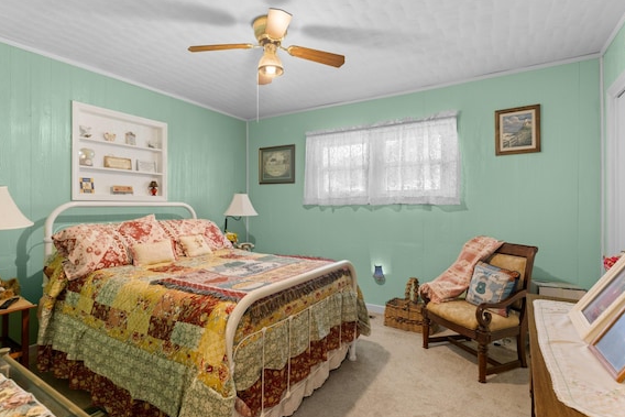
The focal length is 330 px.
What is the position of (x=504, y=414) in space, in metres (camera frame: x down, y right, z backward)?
(1.35, 1.26, -2.17)

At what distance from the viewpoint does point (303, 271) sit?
2619mm

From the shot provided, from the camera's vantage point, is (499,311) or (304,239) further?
(304,239)

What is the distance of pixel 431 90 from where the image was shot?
392cm

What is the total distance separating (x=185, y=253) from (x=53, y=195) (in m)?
1.34

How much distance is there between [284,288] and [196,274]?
0.85 meters

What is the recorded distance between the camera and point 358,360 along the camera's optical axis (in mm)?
2926

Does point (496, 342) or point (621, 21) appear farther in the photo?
point (496, 342)

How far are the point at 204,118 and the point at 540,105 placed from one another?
404 cm

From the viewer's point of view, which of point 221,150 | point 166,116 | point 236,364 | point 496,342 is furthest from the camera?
point 221,150

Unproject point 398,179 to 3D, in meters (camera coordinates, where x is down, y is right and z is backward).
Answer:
(-0.36, 1.07, -4.11)

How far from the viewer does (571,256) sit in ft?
10.7

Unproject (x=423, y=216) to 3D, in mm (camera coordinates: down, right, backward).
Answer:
(92, 1329, -3974)

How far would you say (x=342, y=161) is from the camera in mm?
4497

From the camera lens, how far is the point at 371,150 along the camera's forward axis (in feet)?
14.0

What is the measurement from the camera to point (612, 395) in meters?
0.88

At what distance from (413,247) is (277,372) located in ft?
8.42

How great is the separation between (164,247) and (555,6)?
366 cm

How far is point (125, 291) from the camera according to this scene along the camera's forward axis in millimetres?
2136

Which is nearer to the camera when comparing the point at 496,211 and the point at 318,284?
the point at 318,284

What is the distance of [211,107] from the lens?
4669 mm

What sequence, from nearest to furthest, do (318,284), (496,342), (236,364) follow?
(236,364) < (318,284) < (496,342)

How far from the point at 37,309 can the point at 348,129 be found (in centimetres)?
379
